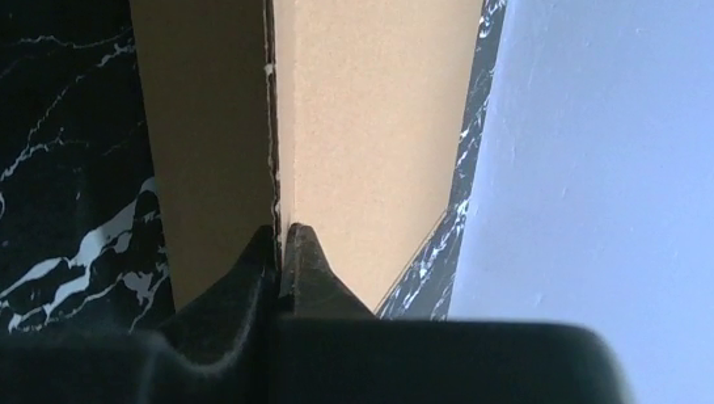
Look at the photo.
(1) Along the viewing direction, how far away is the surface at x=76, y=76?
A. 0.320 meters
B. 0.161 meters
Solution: B
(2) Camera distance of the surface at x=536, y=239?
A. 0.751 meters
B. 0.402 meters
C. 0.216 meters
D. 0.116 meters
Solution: A
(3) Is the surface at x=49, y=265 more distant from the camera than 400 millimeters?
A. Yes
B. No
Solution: B
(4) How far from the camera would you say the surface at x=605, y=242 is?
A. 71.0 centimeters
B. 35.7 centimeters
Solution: A
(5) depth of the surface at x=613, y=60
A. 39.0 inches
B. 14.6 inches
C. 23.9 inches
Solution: C
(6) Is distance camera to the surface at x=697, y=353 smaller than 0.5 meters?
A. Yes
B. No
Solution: B
